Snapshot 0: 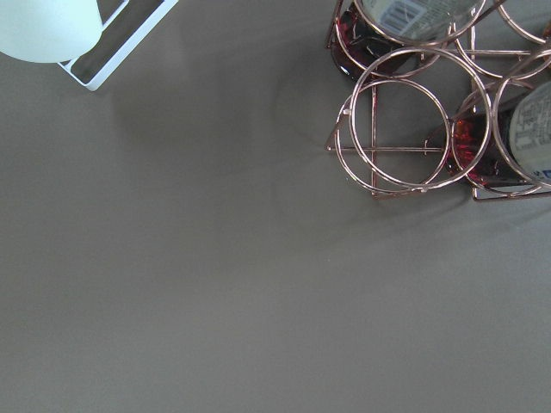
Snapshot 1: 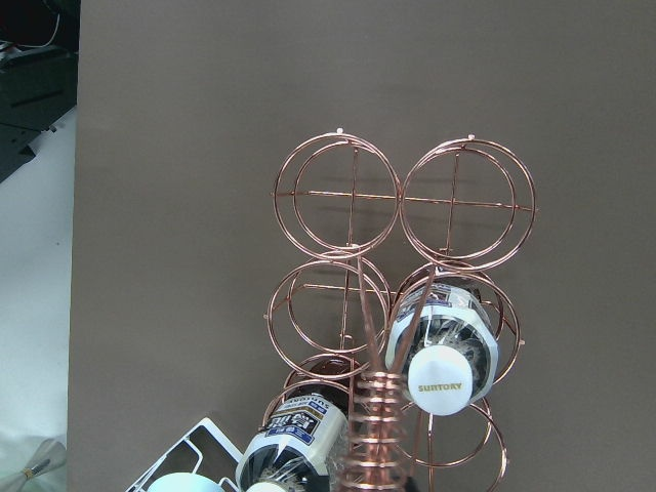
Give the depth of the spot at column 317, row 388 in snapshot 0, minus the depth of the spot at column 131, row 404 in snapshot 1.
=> -0.150 m.
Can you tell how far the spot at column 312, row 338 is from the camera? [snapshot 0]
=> 0.351 m.
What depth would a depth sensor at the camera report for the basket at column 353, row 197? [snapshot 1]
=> 0.453 m.
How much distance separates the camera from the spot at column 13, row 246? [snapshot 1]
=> 0.608 m.
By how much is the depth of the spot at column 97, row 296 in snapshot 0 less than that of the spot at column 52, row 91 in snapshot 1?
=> 0.152 m.
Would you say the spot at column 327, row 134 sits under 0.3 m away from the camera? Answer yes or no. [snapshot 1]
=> No.
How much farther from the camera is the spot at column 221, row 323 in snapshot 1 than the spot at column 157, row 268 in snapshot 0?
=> 0.127 m.
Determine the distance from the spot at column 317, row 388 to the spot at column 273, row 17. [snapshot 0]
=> 0.333 m.
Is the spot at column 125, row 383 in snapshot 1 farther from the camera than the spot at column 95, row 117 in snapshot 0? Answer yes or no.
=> Yes.
